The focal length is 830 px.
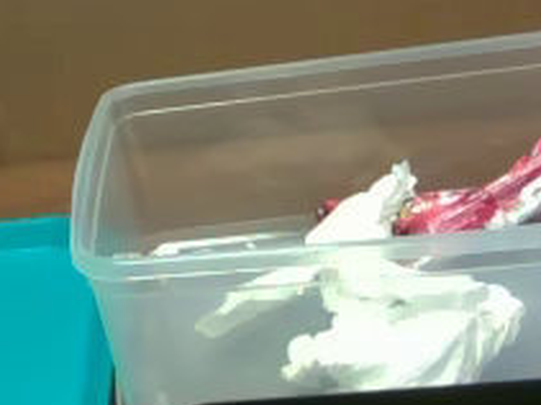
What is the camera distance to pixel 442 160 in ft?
1.58

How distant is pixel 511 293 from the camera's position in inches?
13.41

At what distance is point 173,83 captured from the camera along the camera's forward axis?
44.0 cm

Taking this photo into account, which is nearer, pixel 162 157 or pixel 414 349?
pixel 414 349

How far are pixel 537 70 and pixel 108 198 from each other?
0.757ft

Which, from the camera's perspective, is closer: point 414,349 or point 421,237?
point 421,237

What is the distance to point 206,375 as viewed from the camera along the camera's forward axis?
0.32 meters

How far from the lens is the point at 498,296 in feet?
1.13

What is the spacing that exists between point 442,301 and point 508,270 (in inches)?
1.13

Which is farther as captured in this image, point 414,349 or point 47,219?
point 47,219

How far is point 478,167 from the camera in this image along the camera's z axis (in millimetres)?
486

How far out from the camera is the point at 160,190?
469 mm

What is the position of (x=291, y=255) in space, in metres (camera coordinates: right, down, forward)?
(0.006, 0.018, 0.298)

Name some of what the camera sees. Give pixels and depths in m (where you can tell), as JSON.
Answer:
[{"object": "crumpled white paper napkin", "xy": [378, 316], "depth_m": 0.340}, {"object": "small red-and-white foil wrapper", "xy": [493, 188], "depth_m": 0.458}, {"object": "clear rectangular plastic tub", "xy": [124, 239]}]

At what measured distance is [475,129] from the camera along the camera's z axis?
474 mm

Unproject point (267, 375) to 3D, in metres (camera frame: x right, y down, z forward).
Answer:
(-0.002, 0.067, 0.333)

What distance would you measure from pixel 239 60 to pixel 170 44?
2.00 inches

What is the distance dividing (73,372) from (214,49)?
287 millimetres
